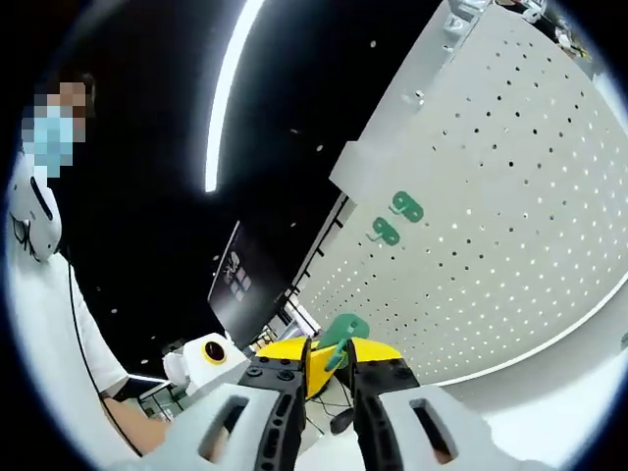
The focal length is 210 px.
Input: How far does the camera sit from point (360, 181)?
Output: Approximately 2.938 m.
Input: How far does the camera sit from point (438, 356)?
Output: Approximately 0.292 m.
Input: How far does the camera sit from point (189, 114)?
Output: Approximately 1.372 m.
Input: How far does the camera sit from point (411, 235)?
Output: Approximately 0.260 m.
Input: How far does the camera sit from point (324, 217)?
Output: Approximately 4.164 m.
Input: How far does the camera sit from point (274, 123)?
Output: Approximately 2.096 m.
